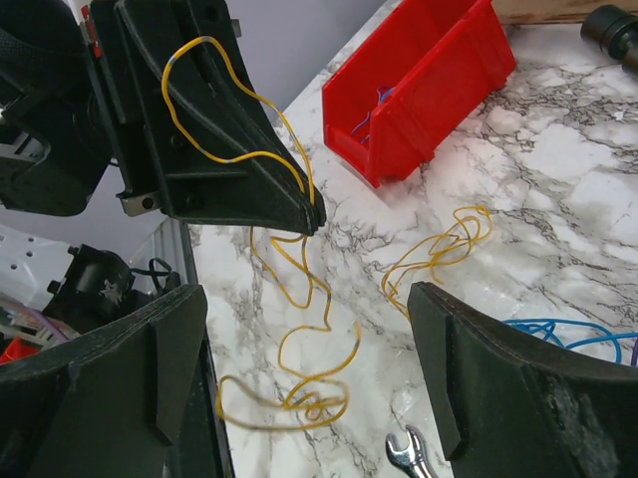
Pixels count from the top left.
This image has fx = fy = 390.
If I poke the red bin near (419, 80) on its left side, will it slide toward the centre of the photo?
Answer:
no
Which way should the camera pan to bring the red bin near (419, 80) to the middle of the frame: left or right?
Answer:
right
